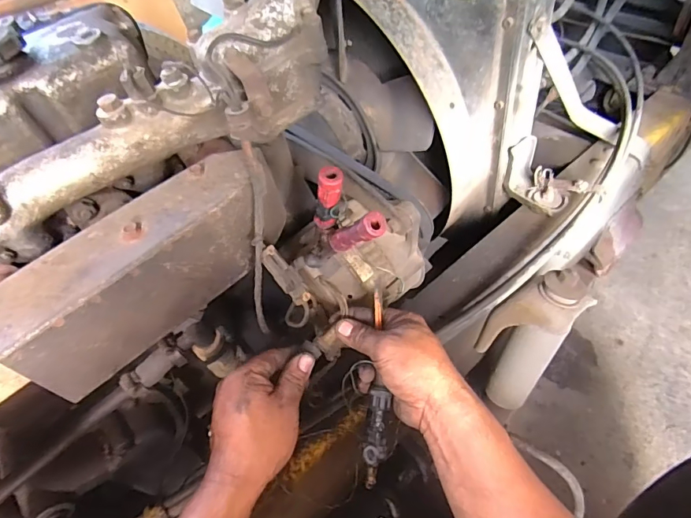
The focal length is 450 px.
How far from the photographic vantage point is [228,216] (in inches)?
16.93

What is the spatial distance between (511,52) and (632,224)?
2.016ft

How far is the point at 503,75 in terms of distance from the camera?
2.031 ft

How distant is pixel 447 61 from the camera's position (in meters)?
0.626

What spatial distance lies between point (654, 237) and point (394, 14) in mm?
1564

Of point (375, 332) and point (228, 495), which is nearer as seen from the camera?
point (228, 495)

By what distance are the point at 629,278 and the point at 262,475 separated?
5.684ft

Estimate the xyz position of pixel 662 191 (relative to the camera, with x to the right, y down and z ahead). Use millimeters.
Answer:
(1240, -263, 1738)

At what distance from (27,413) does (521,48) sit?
0.789 meters

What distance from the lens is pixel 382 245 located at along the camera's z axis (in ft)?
1.774

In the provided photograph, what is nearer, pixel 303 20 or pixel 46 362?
pixel 46 362

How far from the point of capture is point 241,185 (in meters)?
0.429

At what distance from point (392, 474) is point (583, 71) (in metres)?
0.976

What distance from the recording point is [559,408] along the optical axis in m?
1.484

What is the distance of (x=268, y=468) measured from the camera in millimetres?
373

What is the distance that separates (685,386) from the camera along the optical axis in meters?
1.423

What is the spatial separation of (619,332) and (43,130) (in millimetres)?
1714

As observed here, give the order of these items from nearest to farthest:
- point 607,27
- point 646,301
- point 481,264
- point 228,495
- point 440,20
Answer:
point 228,495 → point 440,20 → point 481,264 → point 607,27 → point 646,301

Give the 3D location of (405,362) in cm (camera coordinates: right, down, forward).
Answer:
(5.4, 9.3, 39.8)

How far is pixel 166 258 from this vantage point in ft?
1.330

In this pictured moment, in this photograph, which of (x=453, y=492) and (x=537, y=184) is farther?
(x=537, y=184)

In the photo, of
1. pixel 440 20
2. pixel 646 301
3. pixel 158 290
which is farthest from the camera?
pixel 646 301

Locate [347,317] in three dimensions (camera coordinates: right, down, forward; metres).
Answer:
(0.002, 0.061, 0.464)
